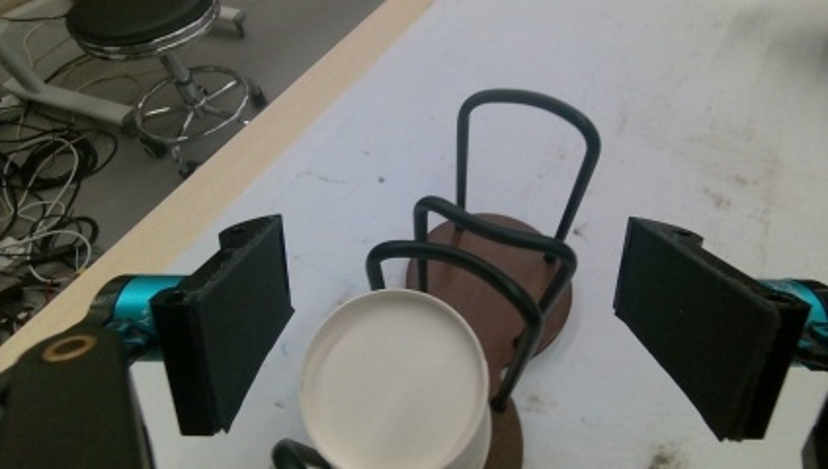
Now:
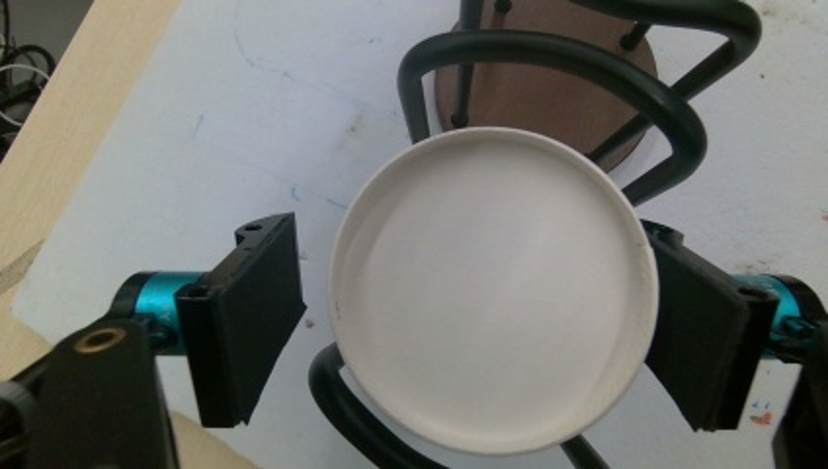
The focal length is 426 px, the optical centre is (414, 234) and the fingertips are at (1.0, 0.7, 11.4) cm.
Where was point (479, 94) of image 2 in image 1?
[436, 286]
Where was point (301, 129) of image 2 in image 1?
[300, 299]
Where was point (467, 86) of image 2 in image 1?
[424, 277]
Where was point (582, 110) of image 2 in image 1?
[506, 308]
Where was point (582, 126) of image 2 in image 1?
[509, 321]
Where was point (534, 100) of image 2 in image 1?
[477, 296]
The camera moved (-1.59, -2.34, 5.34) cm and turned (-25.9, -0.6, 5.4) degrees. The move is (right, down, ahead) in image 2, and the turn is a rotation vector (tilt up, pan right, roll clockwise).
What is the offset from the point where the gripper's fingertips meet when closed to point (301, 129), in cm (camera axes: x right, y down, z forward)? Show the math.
Match in image 1: (300, 299)
Lens distortion: small
Corrected for the turn = (300, 299) rotated by (25.9, 0.6, -5.4) degrees = (299, 113)
Shift in y = 113 - 129 = -16 px
Pixels from centre = 113 - 234 = -121 px
Depth = (focal length · move down - pixels from centre · move ahead) / shift = (426 · (-2.34) - (-121) · 5.34) / (-16) = (-996.84 - (-646.14)) / (-16) = -350.7 / (-16) = 21.9 cm
Right of the camera = (x - centre x) · depth / focal length = (301 - 414) · 21.9 / 426 = -5.8 cm
Down from the camera = (y - centre y) · depth / focal length = (129 - 234) · 21.9 / 426 = -5.4 cm
Offset = (right, down, depth) - fingertips = (-5.8, -5.4, 21.9) - (1.0, 0.7, 11.4) = (-6.8, -6.1, 10.5) cm
Between the fingers? no
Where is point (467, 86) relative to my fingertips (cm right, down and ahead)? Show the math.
Match in image 1: (424, 277)
Lens distortion: small
Corrected for the turn = (424, 277) rotated by (25.9, 0.6, -5.4) degrees = (424, 77)
Shift in x = 424 - 467 = -43 px
Pixels from centre = 424 - 414 = 10 px
Depth = (focal length · move right - pixels from centre · move ahead) / shift = (426 · (-1.59) - 10 · 5.34) / (-43) = (-677.34 - 53.4) / (-43) = -730.74 / (-43) = 17.0 cm
Right of the camera = (x - centre x) · depth / focal length = (467 - 414) · 17.0 / 426 = 2.1 cm
Down from the camera = (y - centre y) · depth / focal length = (86 - 234) · 17.0 / 426 = -5.9 cm
Offset = (right, down, depth) - fingertips = (2.1, -5.9, 17.0) - (1.0, 0.7, 11.4) = (1.1, -6.6, 5.6) cm
Between the fingers? no
